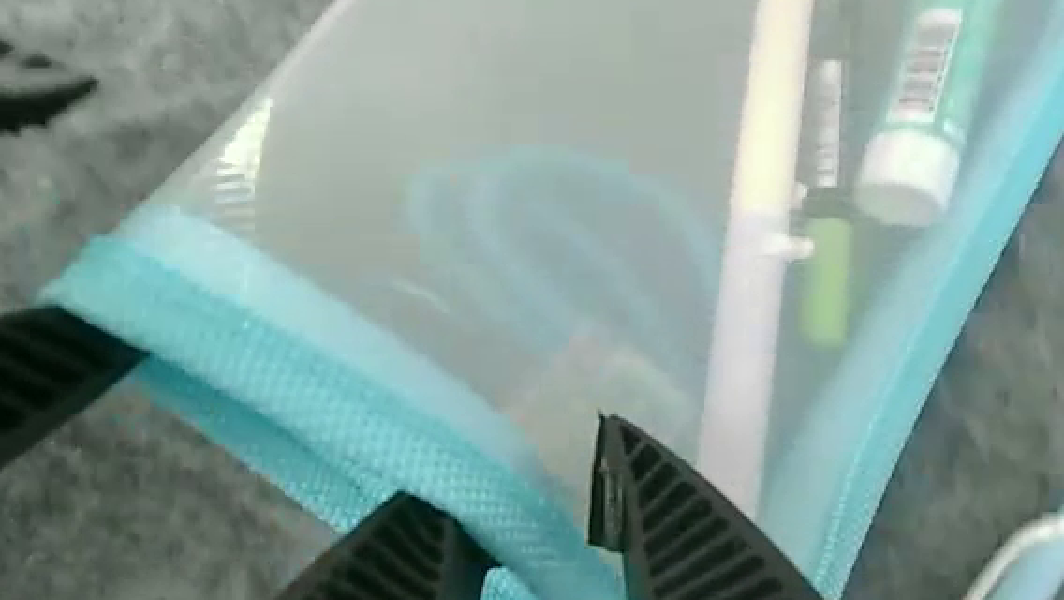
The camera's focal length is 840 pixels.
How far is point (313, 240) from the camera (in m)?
0.178
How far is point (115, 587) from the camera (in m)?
0.167
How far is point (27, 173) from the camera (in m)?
0.173
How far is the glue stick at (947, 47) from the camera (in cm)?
21.0
